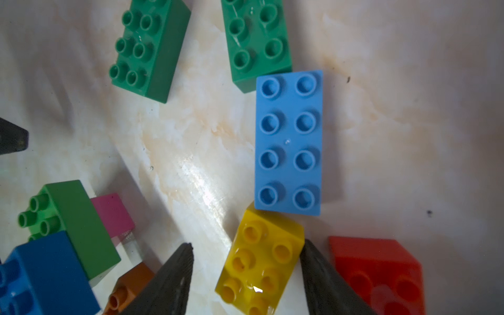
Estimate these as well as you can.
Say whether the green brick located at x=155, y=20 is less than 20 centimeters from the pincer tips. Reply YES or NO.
YES.
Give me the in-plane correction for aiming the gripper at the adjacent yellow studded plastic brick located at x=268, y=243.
Right: 1.1 centimeters and up: 1.0 centimeters.
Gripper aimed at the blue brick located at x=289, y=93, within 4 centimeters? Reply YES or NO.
NO.
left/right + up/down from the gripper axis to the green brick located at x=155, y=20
Left: 5.7 centimeters and up: 10.7 centimeters.
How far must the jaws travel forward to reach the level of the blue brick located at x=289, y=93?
~2.8 centimeters.
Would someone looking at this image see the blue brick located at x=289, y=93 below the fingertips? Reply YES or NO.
NO.
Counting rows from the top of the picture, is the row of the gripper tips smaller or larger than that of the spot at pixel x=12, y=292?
Smaller.
